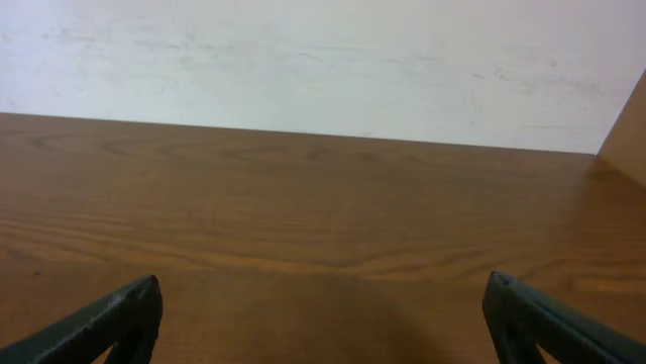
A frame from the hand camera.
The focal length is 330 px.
In terms of distance to the camera, which is greater: the spot at column 449, row 304 or the spot at column 399, row 228? Use a full sentence.
Depth comparison of the spot at column 449, row 304 and the spot at column 399, row 228: the farther is the spot at column 399, row 228.
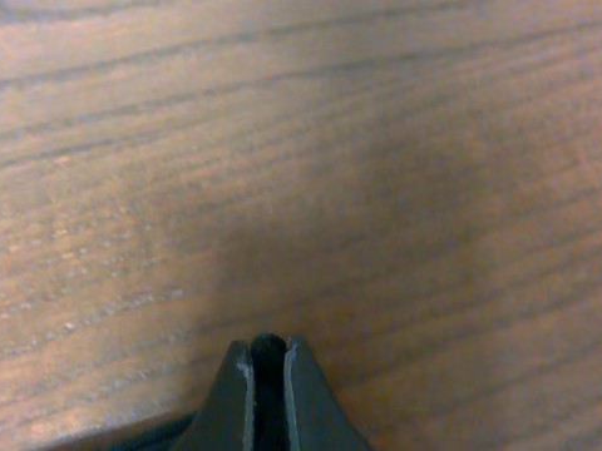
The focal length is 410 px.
In terms of distance to the camera, which is greater: the spot at column 223, row 388 or the spot at column 227, row 90? Use a full sentence.
Depth comparison of the spot at column 223, row 388 and the spot at column 227, row 90: the farther is the spot at column 227, row 90.
